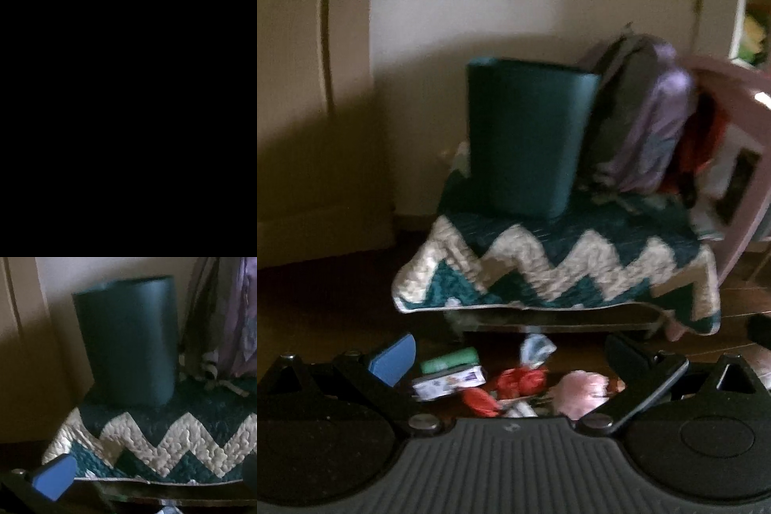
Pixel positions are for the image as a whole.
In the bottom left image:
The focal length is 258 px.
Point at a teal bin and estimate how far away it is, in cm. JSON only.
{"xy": [130, 343], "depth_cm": 52.8}
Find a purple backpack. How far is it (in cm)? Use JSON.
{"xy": [249, 304], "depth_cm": 56.6}
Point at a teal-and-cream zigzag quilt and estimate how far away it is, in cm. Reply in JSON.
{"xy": [187, 440], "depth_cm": 55.4}
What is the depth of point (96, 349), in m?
0.56
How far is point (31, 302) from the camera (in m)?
0.85
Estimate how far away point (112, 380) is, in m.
0.59
